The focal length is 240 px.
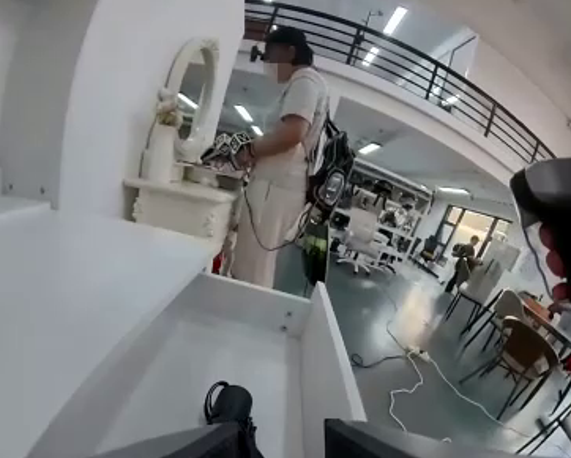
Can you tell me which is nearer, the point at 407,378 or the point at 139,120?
the point at 139,120

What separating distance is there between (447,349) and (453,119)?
11.054ft

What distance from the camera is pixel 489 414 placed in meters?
1.119

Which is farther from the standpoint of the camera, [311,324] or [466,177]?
[466,177]

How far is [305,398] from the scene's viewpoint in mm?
251

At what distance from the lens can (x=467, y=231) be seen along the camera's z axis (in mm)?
4613

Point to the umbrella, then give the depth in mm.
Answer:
(232, 408), 193 mm

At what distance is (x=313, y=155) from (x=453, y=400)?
1931 millimetres

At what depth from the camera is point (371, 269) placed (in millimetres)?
3796

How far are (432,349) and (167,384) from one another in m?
2.438

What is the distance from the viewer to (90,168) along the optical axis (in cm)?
72.7

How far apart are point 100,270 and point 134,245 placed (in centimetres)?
9.4

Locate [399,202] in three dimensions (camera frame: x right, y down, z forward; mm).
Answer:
(1876, -494, 3841)

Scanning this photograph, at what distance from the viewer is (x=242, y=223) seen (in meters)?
1.242

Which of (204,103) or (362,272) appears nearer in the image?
(204,103)

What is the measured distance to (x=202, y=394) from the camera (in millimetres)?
231

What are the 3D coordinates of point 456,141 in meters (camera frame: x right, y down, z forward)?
(2.658, -1.535, 3.411)

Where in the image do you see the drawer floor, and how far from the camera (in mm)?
(246, 329), 386 mm

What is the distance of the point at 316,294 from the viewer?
403 millimetres
